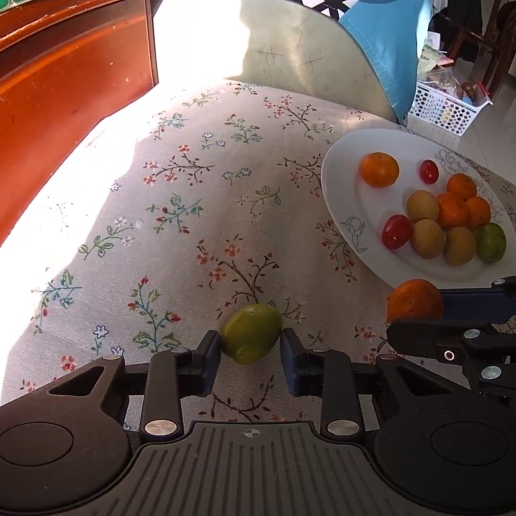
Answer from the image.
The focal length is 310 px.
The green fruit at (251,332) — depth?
Its depth is about 5.9 inches.
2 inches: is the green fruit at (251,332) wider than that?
no
